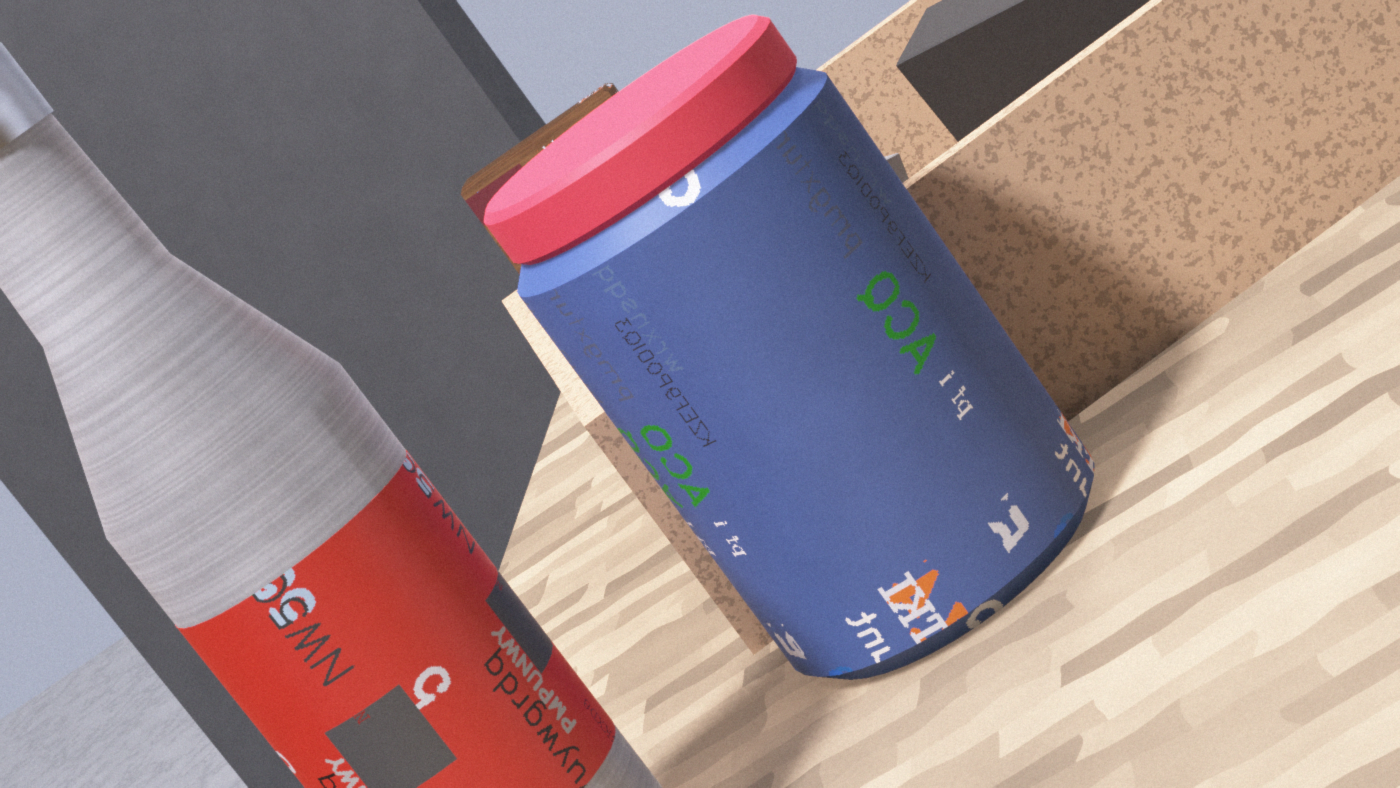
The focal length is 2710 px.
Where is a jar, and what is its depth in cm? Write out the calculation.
Position in the image: (795, 355)
Edge pixels: (611, 97), (980, 623)
Apparent span = √((980 − 611)² + (623 − 97)²) = 643 px
True span ≈ 15.2 cm
Depth = focal length × true span / apparent span = 2710 × 15.2 / 643 = 64.1 cm
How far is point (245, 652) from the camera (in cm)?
54.7
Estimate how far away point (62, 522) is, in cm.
301.7
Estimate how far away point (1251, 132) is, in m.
0.698
